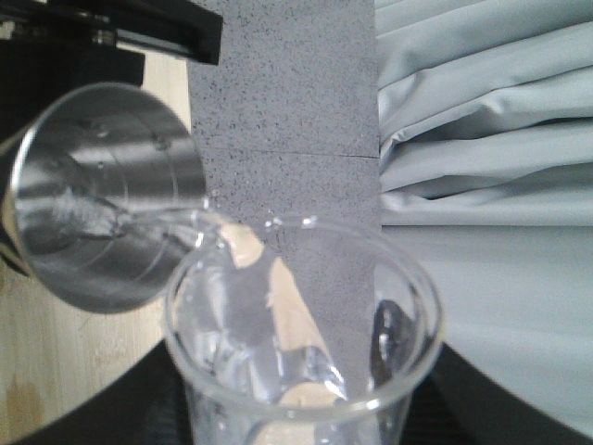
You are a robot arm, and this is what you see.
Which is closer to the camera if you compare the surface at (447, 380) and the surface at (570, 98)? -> the surface at (447, 380)
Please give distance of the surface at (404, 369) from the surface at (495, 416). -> 1.8 centimetres
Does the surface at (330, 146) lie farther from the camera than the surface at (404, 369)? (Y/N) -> Y
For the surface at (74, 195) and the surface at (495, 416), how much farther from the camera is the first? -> 3.9 centimetres
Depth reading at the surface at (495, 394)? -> 7.5 centimetres
